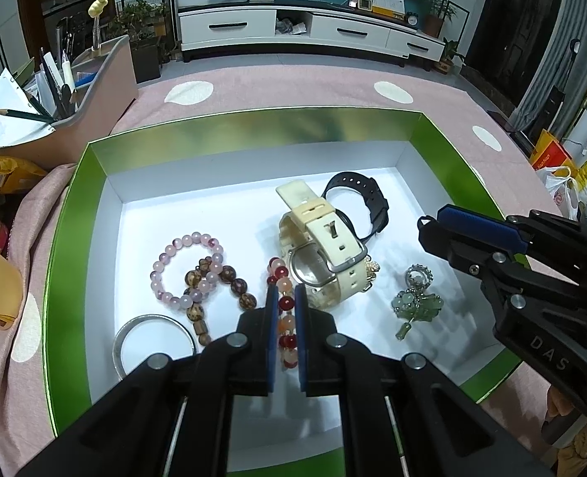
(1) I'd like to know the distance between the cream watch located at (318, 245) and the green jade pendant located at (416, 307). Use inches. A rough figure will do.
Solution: 4 in
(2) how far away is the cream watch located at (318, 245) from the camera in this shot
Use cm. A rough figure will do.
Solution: 13 cm
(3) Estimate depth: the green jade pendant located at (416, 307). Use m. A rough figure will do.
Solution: 0.16 m
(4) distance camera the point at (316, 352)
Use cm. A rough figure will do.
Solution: 8 cm
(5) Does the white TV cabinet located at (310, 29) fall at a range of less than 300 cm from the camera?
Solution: yes
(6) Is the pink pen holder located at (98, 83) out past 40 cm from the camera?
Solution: no
